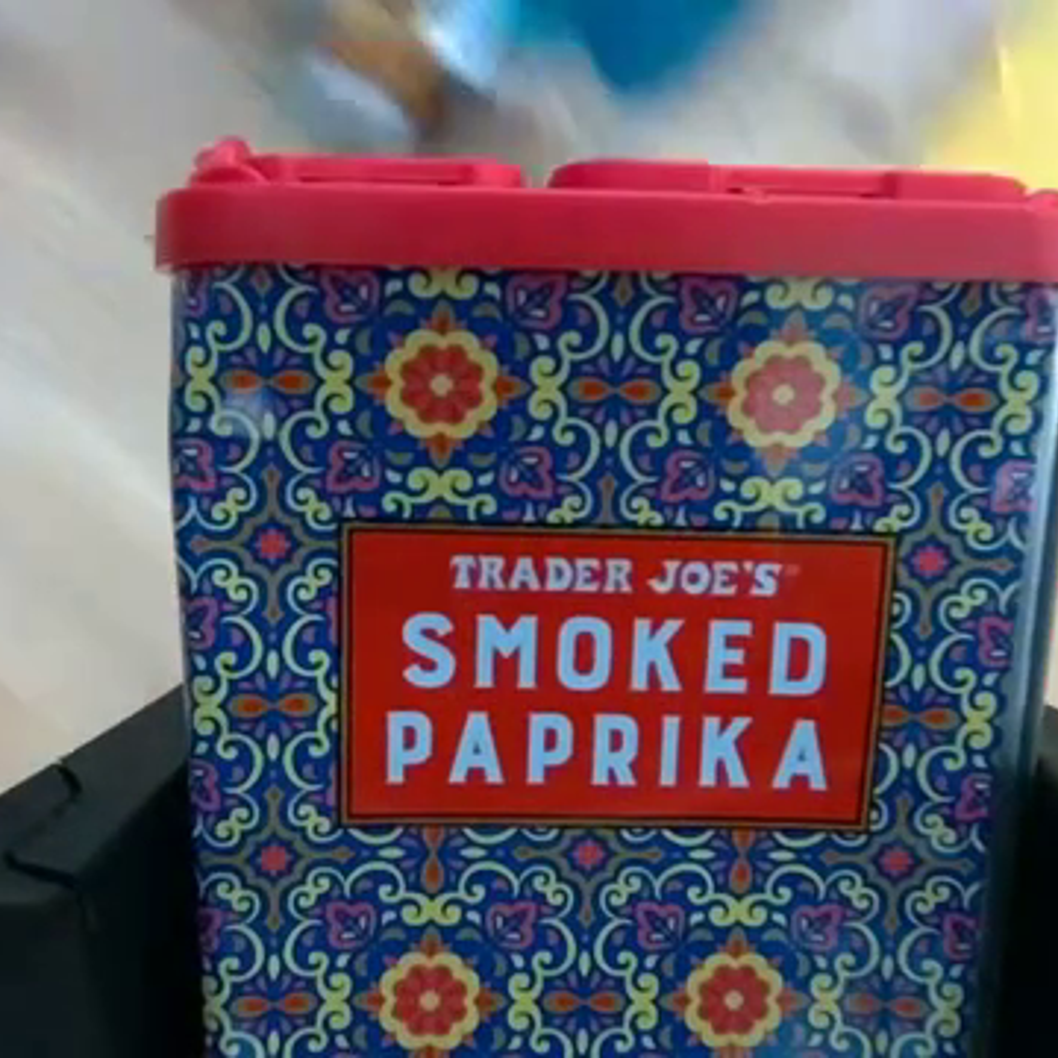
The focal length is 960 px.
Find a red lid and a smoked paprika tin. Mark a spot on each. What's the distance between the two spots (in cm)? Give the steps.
Red lid: at (271, 207), depth ≈ 5.9 cm
Smoked paprika tin: at (624, 421), depth ≈ 6.1 cm
Offset across the image ≈ 2.6 cm
Depth offset = 6.1 - 5.9 = 0.2 cm
Distance = sqrt(offset across the image^2 + depth offset^2) = sqrt(2.6^2 + 0.2^2) = 2.6 cm
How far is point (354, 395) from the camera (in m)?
0.06
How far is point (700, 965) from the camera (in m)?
0.07
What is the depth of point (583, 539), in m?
0.06
